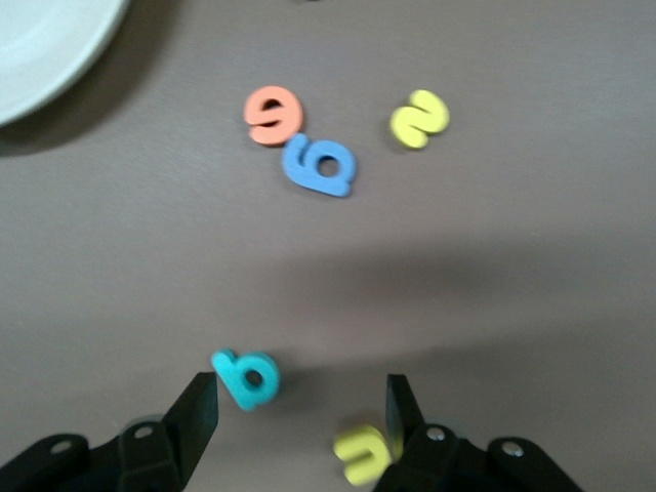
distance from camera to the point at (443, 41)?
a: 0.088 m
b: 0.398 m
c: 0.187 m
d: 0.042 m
c: 0.187 m
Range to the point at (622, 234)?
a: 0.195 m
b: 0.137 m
a: 0.195 m
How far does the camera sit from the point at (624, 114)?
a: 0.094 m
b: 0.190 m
b: 0.190 m
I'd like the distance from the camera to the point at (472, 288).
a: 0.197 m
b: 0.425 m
a: 0.197 m
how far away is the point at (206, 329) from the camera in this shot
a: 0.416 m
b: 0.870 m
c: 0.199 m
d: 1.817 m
c: 0.199 m
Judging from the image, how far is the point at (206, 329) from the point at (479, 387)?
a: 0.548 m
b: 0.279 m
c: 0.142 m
c: 0.142 m
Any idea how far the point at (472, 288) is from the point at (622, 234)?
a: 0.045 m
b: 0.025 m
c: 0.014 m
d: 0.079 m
d: 0.079 m
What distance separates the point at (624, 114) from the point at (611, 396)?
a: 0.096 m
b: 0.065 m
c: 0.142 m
c: 0.142 m
